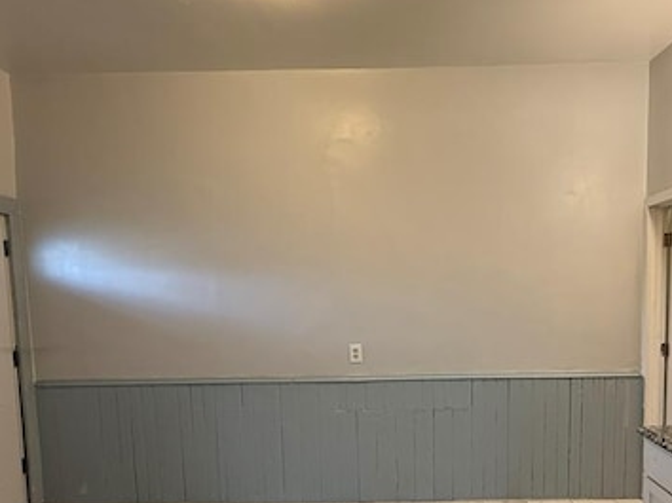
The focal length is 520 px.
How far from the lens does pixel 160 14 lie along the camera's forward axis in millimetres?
3059

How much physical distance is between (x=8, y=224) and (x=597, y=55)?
394cm

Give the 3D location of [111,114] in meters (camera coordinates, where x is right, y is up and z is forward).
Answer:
(-1.43, 0.85, 3.80)

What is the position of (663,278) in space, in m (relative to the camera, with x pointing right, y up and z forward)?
(2.14, -0.17, 3.12)

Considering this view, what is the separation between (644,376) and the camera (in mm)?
3107

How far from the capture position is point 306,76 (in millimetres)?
3640

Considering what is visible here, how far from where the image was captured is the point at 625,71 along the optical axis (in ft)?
11.0

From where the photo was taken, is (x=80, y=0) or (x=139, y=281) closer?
(x=80, y=0)

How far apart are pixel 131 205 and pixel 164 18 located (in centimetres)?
122

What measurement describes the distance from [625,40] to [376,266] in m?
2.01

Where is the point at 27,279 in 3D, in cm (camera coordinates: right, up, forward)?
(-202, -23, 379)

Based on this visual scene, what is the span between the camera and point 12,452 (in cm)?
357

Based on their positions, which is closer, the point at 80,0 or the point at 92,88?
the point at 80,0

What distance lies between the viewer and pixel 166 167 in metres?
3.73

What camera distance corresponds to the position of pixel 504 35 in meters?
3.06

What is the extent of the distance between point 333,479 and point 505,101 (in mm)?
2790

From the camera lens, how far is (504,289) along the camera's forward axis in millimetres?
3356

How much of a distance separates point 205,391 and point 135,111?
1.91m

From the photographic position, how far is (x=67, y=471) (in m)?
3.68

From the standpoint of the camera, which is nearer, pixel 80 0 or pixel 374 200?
pixel 80 0

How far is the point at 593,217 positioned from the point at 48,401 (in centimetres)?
390
